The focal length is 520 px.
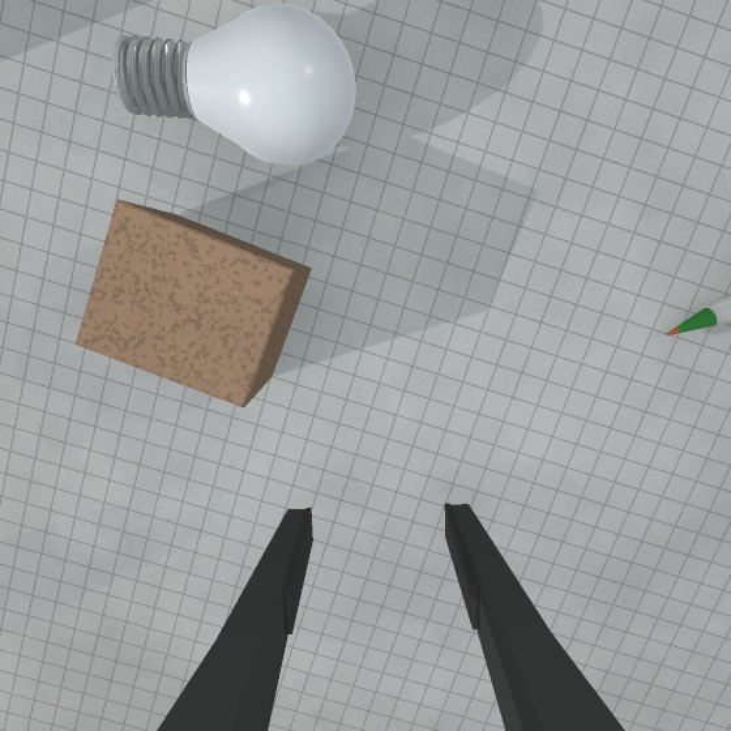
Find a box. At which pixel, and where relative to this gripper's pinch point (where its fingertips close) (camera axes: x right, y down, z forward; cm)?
(191, 303), offset (-6.3, -6.7, 2.4)

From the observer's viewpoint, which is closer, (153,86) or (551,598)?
(153,86)

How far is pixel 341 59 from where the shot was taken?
0.175 meters

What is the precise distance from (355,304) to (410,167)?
6.2 centimetres

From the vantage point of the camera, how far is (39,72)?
21.3 centimetres

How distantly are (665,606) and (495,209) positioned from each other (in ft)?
0.684

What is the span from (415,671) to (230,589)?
0.103 metres

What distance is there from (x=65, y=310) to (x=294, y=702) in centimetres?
22.4

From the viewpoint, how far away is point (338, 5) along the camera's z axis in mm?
207

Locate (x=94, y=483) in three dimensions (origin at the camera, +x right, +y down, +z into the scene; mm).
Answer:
(-128, 56, 247)

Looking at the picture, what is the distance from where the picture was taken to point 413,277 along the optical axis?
0.745 ft

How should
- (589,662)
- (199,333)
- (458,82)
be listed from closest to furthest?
(199,333), (458,82), (589,662)

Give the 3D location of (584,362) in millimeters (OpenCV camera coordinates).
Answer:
(98, -1, 233)

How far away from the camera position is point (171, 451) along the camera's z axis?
9.59 inches

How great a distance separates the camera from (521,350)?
0.232 m

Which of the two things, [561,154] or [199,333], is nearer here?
[199,333]

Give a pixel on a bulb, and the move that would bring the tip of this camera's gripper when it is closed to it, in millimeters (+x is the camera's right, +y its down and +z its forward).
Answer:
[248, 82], offset (-41, -136, 15)

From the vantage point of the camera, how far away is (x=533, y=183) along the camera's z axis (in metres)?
0.219

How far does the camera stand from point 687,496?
0.802 feet
